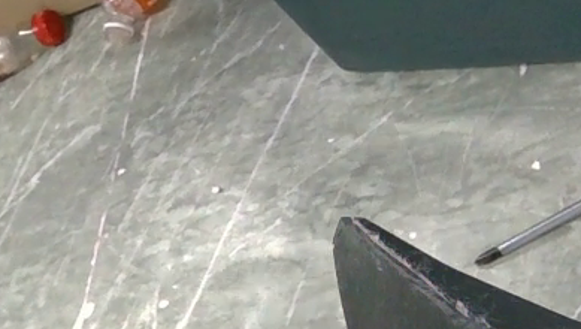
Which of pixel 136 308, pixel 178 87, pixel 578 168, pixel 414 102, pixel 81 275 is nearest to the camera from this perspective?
pixel 578 168

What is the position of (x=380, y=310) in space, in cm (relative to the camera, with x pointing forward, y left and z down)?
(12.1, -1.5, 2.6)

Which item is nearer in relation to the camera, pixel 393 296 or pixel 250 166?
pixel 393 296

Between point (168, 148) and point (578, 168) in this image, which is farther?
point (168, 148)

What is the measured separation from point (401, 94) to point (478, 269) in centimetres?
13.4

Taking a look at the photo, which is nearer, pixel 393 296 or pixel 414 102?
pixel 393 296

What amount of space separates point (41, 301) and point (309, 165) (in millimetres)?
269

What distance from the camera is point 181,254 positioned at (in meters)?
0.49

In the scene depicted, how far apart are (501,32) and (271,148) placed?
180 mm

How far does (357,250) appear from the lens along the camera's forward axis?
5.33 inches

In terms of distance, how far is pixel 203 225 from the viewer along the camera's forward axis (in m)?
0.49

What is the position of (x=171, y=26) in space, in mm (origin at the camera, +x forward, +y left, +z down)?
(623, 118, -136)

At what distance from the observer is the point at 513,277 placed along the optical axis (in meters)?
0.38

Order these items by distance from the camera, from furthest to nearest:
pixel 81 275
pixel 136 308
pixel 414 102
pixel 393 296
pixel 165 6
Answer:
pixel 165 6, pixel 81 275, pixel 136 308, pixel 414 102, pixel 393 296

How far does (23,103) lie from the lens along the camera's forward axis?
2.292ft

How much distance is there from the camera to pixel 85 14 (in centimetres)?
71.2

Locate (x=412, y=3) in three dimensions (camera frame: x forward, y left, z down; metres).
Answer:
(0.384, -0.068, -0.092)

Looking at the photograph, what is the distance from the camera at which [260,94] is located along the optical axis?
52.7 centimetres

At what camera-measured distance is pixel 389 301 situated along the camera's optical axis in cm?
11.6

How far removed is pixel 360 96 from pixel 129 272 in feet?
0.74

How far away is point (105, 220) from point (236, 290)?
15.9cm

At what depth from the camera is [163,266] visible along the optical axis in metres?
0.49

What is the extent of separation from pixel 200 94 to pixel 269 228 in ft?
0.51
